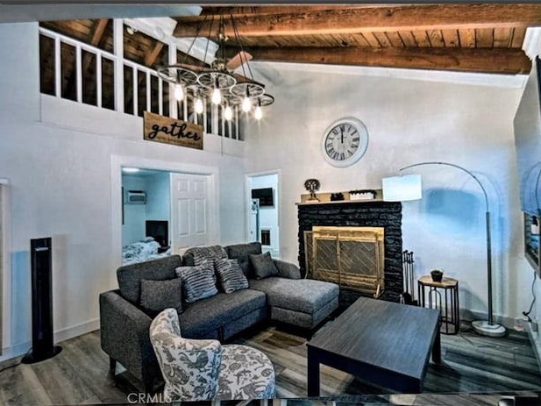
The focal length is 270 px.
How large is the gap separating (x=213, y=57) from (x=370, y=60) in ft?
8.15

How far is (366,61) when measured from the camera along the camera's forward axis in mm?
3483

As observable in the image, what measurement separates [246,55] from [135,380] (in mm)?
3082

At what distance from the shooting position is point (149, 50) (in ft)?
12.2

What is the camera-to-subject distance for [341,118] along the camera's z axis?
400 centimetres

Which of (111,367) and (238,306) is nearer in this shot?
(111,367)

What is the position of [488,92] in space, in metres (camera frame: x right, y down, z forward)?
(2.40, -1.21, 2.94)

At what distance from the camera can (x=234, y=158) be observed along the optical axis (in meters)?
5.02

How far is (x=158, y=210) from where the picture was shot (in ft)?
17.3

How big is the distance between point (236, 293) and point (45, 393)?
1.56 metres

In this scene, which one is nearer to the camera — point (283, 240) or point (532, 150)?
point (532, 150)

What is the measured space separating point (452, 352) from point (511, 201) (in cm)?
172

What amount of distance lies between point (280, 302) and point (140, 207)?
13.6 ft

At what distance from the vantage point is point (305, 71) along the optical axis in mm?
4296

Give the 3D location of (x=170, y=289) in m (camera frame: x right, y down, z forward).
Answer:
(-0.87, 0.75, 2.30)

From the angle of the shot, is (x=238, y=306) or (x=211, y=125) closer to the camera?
(x=238, y=306)

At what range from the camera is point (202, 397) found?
1263 mm

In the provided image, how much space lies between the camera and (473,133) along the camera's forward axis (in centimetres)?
303

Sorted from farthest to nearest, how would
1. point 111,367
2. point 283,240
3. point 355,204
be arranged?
1. point 283,240
2. point 355,204
3. point 111,367

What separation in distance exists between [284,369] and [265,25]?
134 inches

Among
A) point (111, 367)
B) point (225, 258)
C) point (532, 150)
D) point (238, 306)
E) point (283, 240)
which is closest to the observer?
point (532, 150)

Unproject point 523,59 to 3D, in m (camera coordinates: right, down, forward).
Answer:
(2.43, -1.38, 2.58)

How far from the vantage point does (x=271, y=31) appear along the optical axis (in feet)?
9.82
